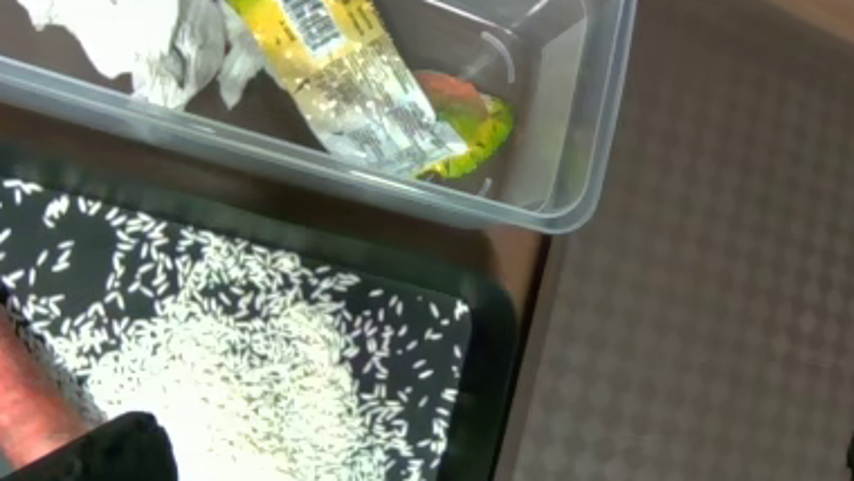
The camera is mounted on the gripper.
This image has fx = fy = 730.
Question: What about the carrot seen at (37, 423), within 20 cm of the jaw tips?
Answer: Nope.

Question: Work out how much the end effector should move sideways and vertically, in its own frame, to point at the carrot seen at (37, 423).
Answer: Left: 18.3 cm and down: 13.2 cm.

